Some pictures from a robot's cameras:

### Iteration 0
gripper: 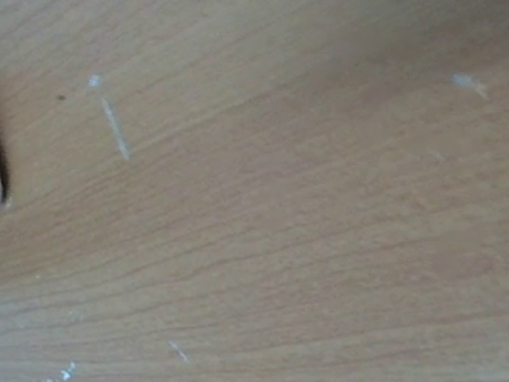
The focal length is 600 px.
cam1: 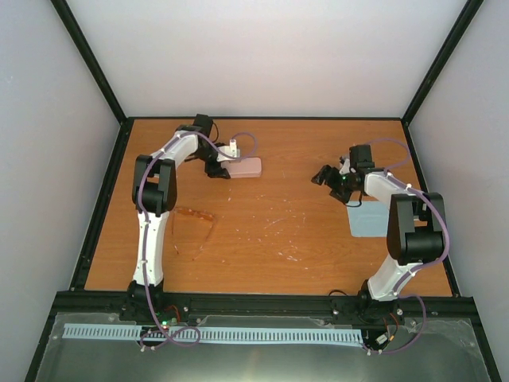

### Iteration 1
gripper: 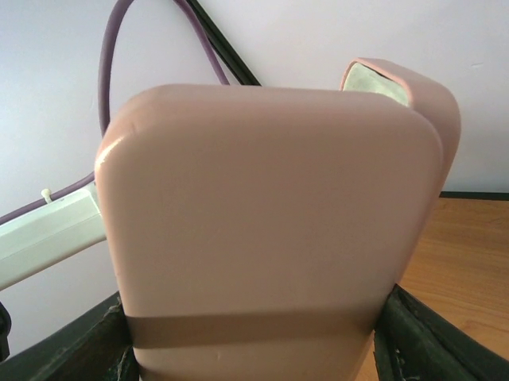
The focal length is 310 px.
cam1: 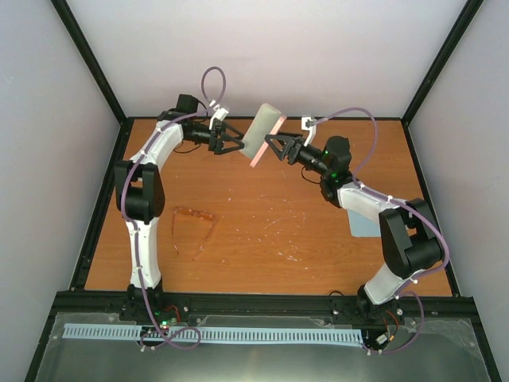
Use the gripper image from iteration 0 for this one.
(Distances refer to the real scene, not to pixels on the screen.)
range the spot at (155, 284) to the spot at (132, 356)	3.6 cm
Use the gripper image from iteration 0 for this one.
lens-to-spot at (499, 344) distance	12.8 cm
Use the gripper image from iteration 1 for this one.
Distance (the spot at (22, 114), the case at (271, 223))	71.1 cm
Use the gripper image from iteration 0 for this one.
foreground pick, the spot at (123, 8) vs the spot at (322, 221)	The spot at (322, 221)
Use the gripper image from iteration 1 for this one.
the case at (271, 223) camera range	6.7 cm
